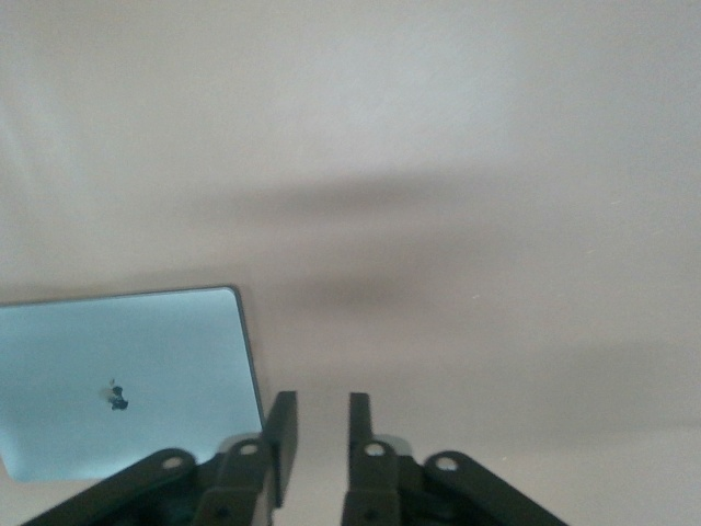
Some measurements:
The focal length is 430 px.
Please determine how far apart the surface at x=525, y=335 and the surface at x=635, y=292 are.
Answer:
I'd say 11.0 centimetres.
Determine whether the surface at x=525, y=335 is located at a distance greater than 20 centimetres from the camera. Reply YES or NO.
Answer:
YES.
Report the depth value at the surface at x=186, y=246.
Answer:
40.7 centimetres, roughly.
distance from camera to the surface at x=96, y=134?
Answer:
Roughly 38.2 centimetres.
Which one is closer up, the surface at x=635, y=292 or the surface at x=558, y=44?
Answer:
Closer: the surface at x=558, y=44
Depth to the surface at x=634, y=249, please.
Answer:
I'd say 38.7 centimetres.
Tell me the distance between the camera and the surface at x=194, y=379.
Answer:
About 43.4 centimetres.
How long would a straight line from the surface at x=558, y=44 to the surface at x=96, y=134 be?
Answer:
Best guess: 40.8 centimetres.
